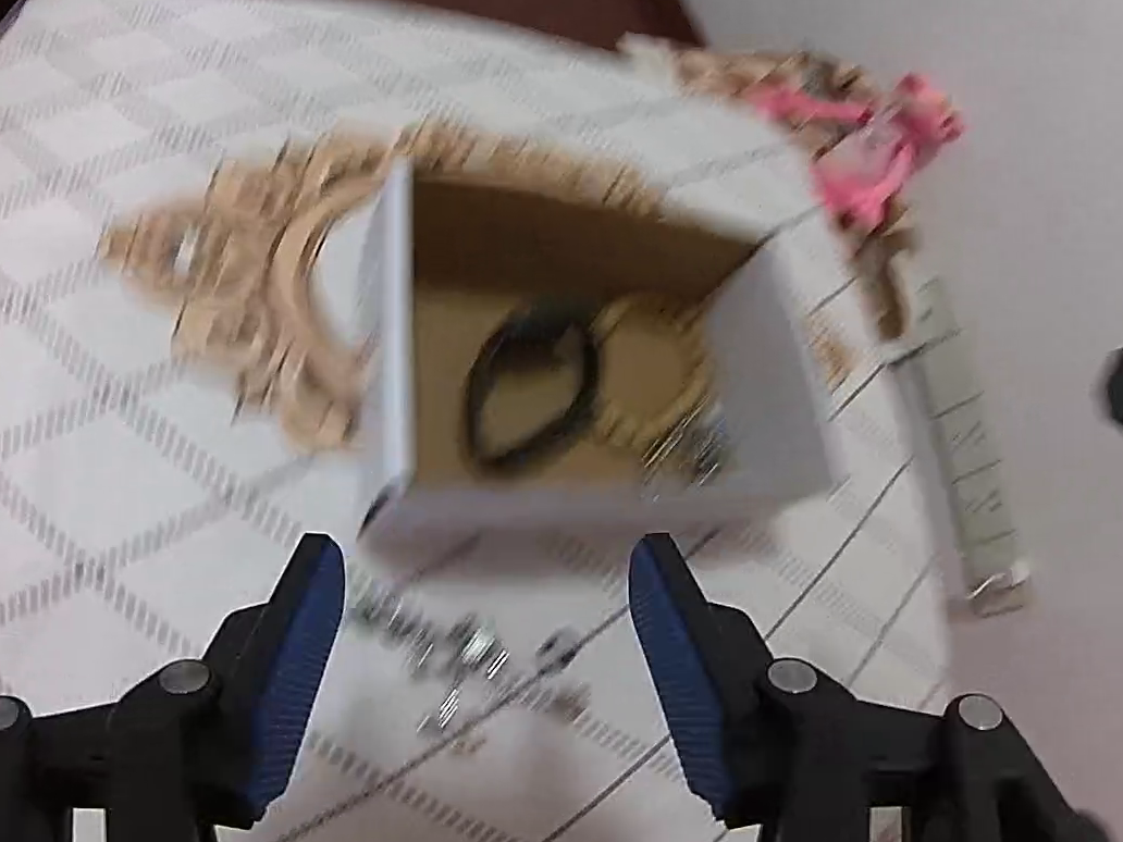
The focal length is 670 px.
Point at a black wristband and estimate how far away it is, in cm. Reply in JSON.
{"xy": [534, 337], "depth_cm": 27.2}
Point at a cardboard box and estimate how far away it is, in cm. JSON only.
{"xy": [456, 249], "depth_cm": 27.7}
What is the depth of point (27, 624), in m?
0.18
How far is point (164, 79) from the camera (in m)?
0.30
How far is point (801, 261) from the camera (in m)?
0.41
